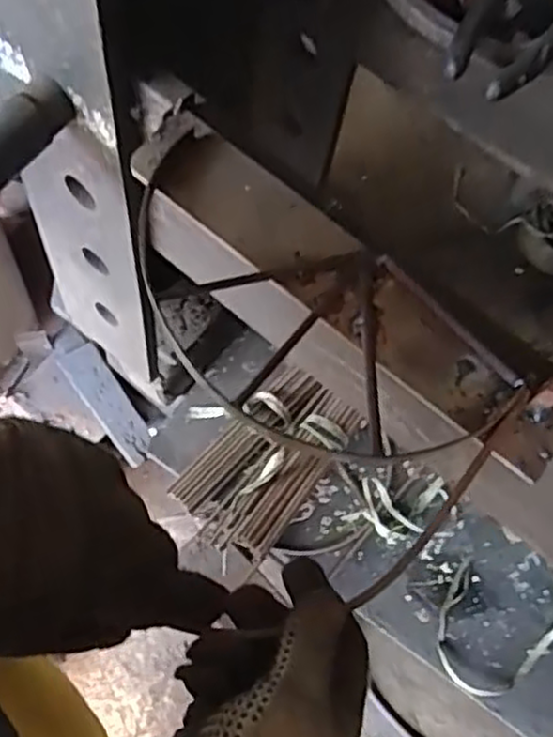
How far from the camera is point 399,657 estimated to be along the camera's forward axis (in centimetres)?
124.6

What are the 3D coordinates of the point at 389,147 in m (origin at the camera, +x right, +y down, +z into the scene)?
(0.219, -0.415, 1.643)

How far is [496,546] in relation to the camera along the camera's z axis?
95.1 centimetres

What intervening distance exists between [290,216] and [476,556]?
0.655m

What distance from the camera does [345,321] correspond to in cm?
40.7

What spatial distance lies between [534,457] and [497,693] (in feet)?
1.977

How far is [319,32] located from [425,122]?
88.1cm

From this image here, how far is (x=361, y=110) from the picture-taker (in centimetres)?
162.4

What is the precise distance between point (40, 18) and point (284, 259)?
0.198 m

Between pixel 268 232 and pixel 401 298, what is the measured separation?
0.263ft

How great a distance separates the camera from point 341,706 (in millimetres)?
316

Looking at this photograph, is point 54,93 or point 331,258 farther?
point 54,93

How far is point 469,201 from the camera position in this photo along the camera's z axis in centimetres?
160.3

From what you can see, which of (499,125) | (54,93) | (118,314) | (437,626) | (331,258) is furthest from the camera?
(437,626)

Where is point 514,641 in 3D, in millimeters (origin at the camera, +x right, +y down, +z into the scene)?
(300, 350, 898)

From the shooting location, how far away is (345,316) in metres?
0.407

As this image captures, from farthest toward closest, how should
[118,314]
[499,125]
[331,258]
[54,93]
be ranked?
[118,314] → [499,125] → [54,93] → [331,258]

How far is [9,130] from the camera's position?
47.4cm

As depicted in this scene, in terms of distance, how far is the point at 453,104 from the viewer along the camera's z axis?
0.692m

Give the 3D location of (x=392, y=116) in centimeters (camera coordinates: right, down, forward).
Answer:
(22.1, -46.5, 161.8)

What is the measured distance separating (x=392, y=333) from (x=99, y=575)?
20.6 centimetres

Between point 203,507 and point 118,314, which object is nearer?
point 118,314
